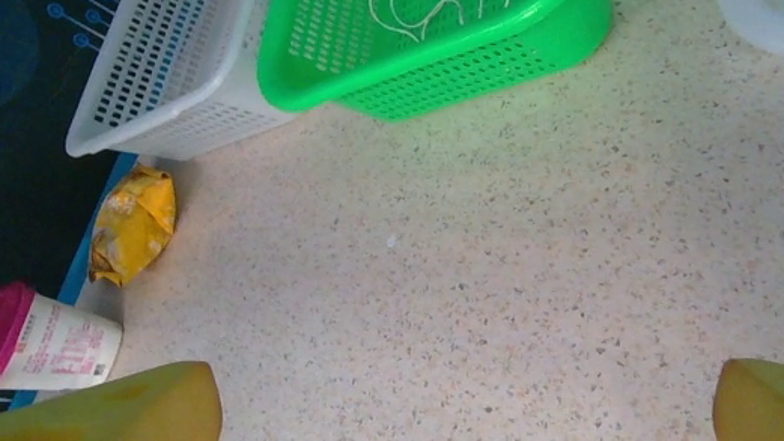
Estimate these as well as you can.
direction to move the pink-lidded cup to reach the white basket located at x=211, y=0, left or right: right
For horizontal centring in the image, the yellow snack packet has to move to the right.
The way the pink-lidded cup must go, vertically in the frame, to land at the yellow snack packet is up.
Along the image's vertical axis, the yellow snack packet is displaced from the white basket located at x=211, y=0 in this direction: down.
